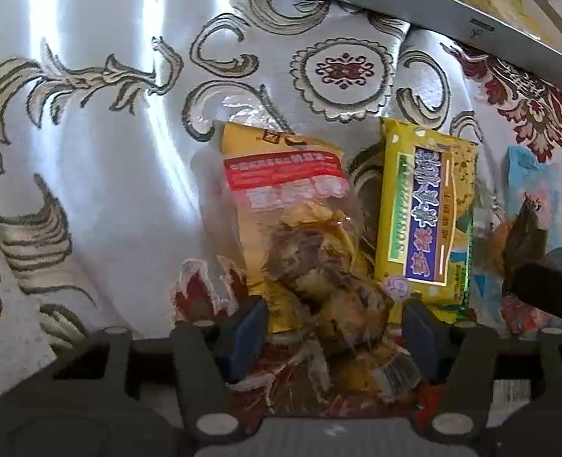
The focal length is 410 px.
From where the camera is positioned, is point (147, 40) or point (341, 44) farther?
point (341, 44)

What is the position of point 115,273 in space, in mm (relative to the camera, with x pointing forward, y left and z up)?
(133, 59, -16)

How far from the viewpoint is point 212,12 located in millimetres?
233

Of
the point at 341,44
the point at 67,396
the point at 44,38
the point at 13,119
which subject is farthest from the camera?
the point at 341,44

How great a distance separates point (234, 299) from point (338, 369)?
50 millimetres

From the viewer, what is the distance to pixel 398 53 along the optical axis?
0.26 m

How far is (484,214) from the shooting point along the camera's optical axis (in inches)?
8.68

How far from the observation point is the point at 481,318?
182 mm

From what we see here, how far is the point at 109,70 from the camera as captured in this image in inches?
6.72

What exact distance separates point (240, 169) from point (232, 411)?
13.2 cm

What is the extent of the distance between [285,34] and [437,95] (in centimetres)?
11.2

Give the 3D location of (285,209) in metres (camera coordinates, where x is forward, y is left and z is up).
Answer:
(0.174, -0.002, 0.008)

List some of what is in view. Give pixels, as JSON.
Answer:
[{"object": "clear snack bag", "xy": [316, 267]}]

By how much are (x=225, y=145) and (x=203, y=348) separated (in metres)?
0.12

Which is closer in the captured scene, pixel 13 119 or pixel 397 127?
pixel 13 119

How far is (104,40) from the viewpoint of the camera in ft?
0.57

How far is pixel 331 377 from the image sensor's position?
145 millimetres

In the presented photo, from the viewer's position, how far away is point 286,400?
0.14 meters
